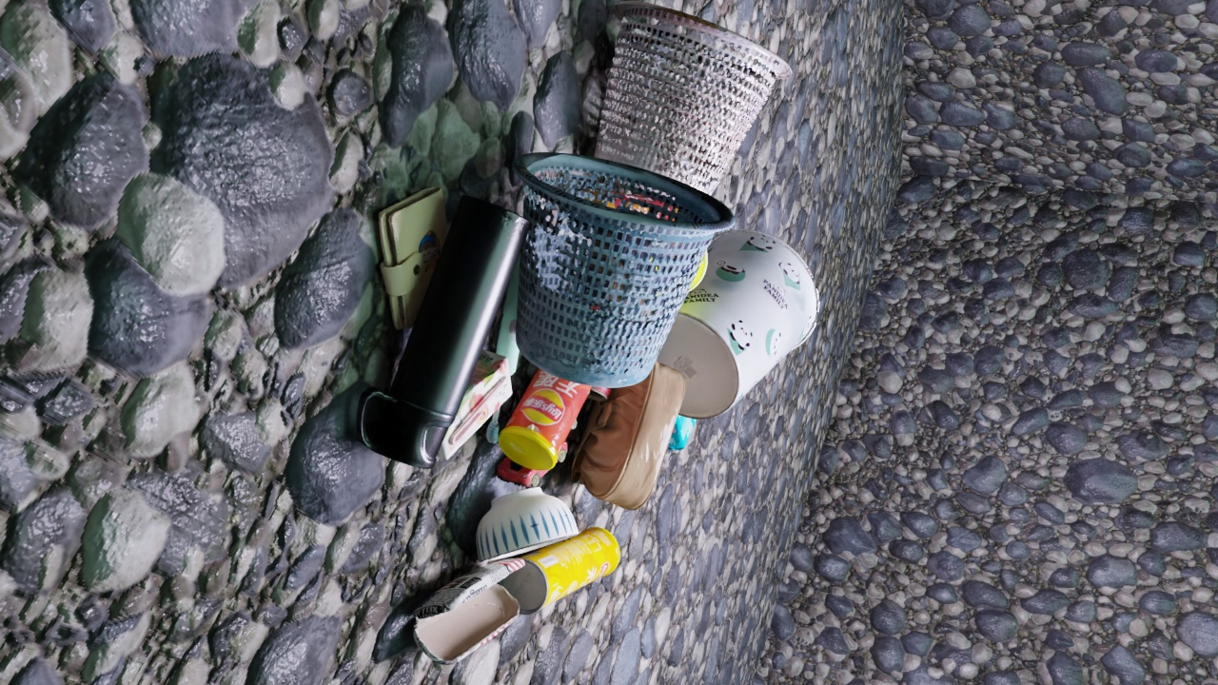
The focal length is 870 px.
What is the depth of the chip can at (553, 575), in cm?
115.3
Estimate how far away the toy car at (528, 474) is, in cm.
104.4
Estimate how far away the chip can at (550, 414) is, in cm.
103.7
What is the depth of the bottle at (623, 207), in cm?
110.5
